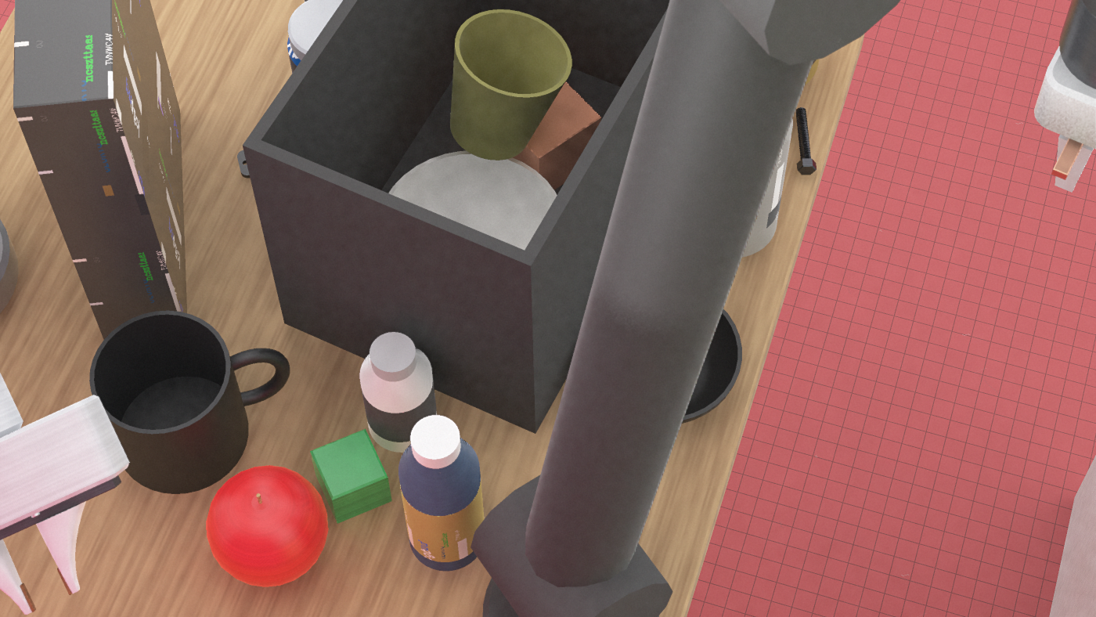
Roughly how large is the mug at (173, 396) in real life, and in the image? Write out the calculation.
Actual size: about 11.9 cm
Opposite edges: (97, 350), (247, 440)
Apparent size = sqrt((247 - 97)^2 + (440 - 350)^2) = 175 px
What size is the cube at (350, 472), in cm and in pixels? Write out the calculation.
Actual size: about 5.1 cm
Opposite edges: (337, 440), (366, 510)
Apparent size = sqrt((366 - 337)^2 + (510 - 440)^2) = 76 px
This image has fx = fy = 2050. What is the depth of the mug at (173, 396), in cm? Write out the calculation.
Distance from the camera = focal length * actual size / apparent size = 2050 * 11.9 / 175 = 139.4 cm
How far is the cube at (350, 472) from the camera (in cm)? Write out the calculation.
Distance from the camera = focal length * actual size / apparent size = 2050 * 5.1 / 76 = 137.6 cm
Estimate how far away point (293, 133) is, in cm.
131.9
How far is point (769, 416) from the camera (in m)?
2.187
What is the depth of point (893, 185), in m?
2.337
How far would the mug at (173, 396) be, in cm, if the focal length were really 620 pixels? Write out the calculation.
Distance from the camera = focal length * actual size / apparent size = 620 * 11.9 / 175 = 42.2 cm
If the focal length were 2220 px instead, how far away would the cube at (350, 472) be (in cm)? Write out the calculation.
Distance from the camera = focal length * actual size / apparent size = 2220 * 5.1 / 76 = 149.0 cm
